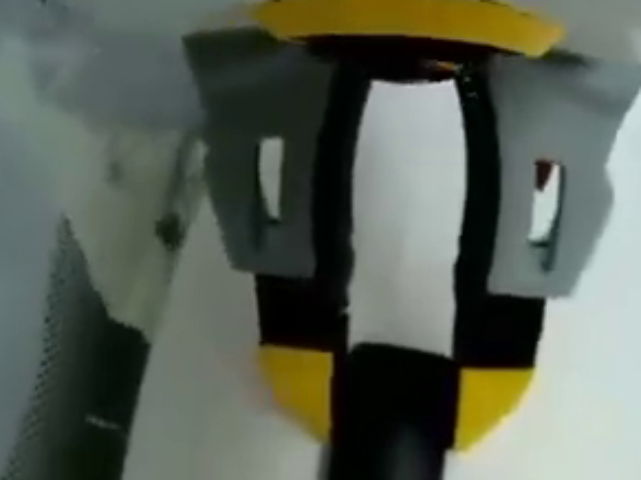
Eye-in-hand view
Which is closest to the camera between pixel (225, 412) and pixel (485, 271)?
pixel (485, 271)
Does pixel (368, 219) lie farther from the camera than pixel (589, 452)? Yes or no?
yes
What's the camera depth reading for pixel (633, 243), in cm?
18.3 cm
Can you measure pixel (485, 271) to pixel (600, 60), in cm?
5.6 cm
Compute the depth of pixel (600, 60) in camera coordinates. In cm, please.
7.6 cm
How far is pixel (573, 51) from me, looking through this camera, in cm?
7.6 cm
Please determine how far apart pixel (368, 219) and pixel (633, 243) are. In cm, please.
12.3 cm
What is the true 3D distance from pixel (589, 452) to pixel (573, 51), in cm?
14.0 cm
